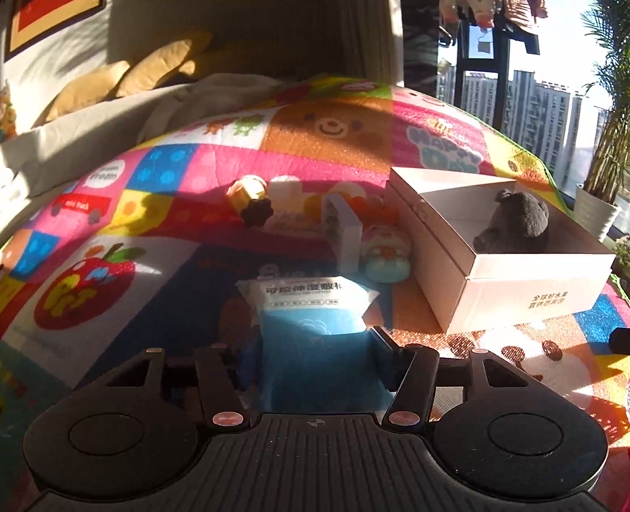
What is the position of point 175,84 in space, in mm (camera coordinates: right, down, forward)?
(-514, -637, 885)

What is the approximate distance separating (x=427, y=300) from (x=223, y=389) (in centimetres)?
20.0

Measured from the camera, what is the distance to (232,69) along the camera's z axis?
0.885 metres

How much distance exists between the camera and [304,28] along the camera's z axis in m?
0.911

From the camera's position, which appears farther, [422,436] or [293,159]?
[293,159]

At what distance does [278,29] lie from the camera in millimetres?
910

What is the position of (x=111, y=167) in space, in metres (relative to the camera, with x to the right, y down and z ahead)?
(-0.345, -0.150, 0.404)

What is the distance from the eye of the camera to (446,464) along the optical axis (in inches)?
1.71

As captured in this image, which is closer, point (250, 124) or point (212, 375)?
point (212, 375)

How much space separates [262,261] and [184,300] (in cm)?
8.4

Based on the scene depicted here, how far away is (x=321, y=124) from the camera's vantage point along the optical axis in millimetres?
436

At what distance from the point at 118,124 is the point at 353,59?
869mm

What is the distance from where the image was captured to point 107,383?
66mm

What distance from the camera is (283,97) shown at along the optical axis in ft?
2.155

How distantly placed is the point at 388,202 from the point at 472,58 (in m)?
3.111

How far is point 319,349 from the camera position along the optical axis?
12.5cm

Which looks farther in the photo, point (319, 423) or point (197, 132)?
point (197, 132)

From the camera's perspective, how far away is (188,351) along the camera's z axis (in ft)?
0.597

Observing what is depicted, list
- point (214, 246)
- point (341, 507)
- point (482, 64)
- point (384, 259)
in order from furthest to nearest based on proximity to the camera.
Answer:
point (482, 64)
point (214, 246)
point (384, 259)
point (341, 507)

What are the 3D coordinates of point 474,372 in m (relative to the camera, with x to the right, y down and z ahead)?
(0.049, 0.036, 0.078)

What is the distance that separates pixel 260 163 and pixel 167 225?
157 millimetres

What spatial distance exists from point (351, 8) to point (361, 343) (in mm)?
1072

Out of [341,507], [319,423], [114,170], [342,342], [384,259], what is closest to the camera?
[341,507]
